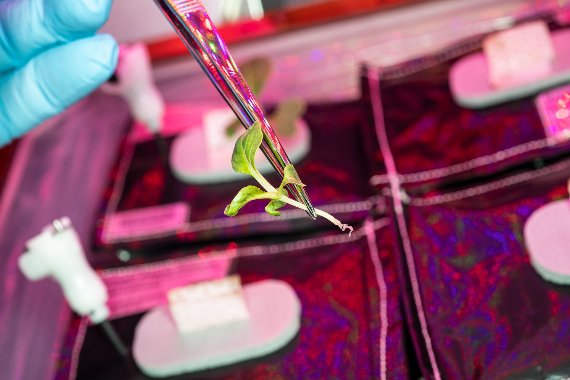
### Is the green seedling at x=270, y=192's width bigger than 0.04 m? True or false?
False

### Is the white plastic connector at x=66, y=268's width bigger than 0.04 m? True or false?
False

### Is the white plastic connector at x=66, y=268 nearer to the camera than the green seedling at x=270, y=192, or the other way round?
green seedling

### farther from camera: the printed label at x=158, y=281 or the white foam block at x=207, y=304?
printed label

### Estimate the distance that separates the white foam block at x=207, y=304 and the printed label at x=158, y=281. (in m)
0.069

